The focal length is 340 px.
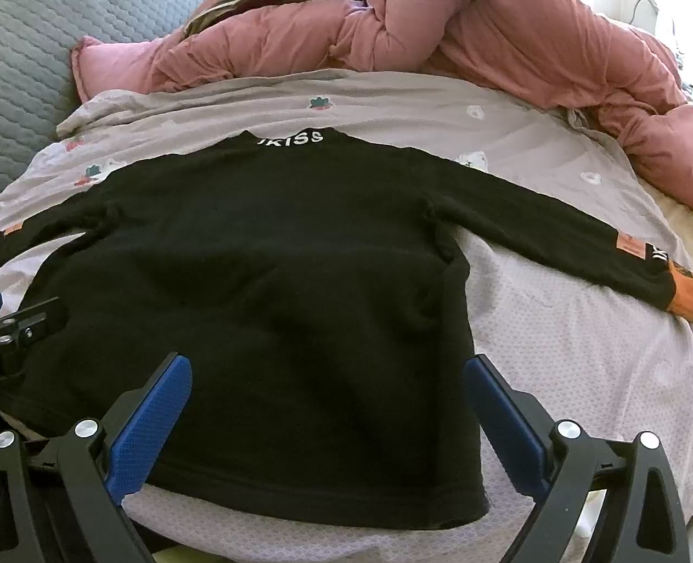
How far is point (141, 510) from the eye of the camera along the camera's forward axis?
0.14 m

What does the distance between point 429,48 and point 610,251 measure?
1.762 feet

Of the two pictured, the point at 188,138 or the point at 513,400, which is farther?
the point at 188,138

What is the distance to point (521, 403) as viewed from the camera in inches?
3.20

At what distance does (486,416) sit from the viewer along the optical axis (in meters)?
0.09

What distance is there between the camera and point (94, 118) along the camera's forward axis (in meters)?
0.57

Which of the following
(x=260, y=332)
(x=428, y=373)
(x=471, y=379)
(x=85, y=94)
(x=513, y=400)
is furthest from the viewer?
(x=85, y=94)

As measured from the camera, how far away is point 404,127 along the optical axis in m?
0.48

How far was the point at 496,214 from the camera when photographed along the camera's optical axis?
0.33 metres

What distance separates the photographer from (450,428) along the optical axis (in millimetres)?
162

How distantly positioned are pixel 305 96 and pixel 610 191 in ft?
1.83

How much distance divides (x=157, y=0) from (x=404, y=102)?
1203mm

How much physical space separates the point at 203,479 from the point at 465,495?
0.464 feet

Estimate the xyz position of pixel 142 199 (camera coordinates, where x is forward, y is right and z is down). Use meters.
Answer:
(0.366, -0.261, -0.103)

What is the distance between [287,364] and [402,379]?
0.07 metres

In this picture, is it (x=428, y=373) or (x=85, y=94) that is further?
(x=85, y=94)

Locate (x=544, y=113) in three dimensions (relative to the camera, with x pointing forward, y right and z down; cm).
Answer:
(53.1, 40.6, -32.9)

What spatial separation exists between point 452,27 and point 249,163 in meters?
0.55

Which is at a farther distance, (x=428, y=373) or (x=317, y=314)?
(x=317, y=314)

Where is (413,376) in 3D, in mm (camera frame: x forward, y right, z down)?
(194, 40, 57)

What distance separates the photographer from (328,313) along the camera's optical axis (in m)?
0.22

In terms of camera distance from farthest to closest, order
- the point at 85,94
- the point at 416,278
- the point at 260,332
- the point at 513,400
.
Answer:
the point at 85,94, the point at 416,278, the point at 260,332, the point at 513,400

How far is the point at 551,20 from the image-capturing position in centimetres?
35.6
